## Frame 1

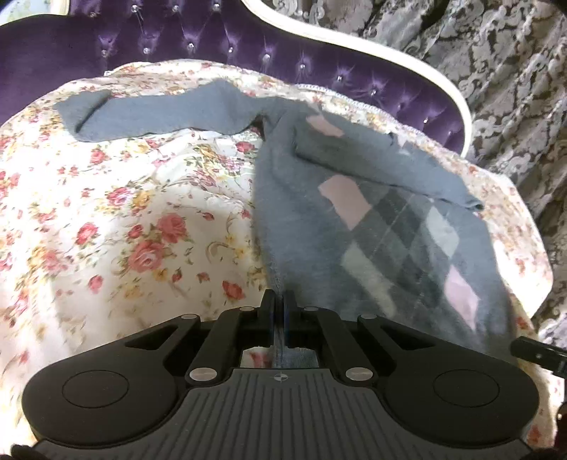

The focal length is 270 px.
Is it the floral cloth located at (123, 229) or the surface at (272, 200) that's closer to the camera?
The floral cloth located at (123, 229).

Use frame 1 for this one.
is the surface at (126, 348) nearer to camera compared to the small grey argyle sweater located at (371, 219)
Yes.

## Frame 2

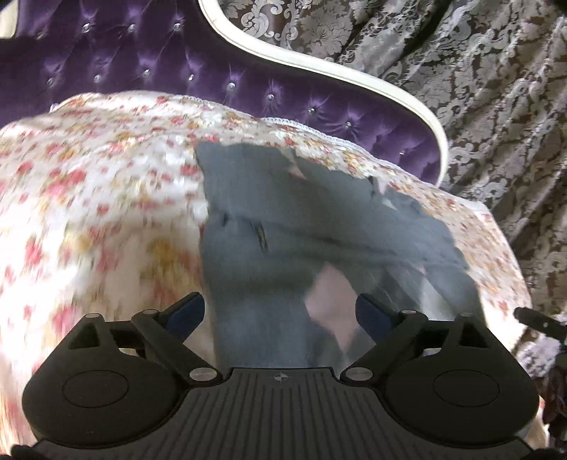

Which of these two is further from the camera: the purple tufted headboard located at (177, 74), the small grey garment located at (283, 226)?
The purple tufted headboard.

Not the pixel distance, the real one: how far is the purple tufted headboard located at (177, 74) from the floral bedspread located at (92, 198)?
380 mm.

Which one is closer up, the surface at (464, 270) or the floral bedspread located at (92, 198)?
The floral bedspread located at (92, 198).

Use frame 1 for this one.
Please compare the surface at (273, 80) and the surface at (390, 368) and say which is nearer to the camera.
The surface at (390, 368).

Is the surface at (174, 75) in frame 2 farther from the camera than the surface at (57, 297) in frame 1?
Yes.

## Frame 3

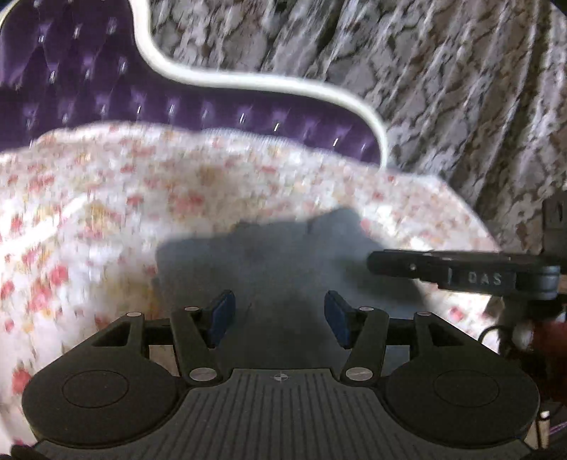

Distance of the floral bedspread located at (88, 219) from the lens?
230 mm.

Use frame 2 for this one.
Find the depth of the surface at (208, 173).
279 mm.

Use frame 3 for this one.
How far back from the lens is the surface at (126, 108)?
526 mm.

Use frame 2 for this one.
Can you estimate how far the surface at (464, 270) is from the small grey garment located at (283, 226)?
306 mm.

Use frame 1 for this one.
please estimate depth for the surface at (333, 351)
70 mm.

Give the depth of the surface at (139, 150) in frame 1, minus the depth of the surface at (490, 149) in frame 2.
-391 mm.

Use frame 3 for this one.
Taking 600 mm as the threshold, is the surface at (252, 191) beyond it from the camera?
No.

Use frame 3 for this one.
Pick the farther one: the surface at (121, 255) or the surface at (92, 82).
The surface at (92, 82).

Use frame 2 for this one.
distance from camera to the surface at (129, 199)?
218 mm.

